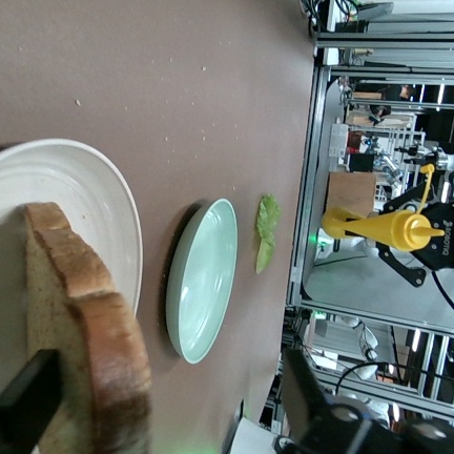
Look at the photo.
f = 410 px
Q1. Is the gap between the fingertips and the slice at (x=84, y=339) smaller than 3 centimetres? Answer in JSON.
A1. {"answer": false}

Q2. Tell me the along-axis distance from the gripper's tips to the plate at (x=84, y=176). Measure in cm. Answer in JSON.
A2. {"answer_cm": 9.3}

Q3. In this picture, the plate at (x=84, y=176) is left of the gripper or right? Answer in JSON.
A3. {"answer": "left"}

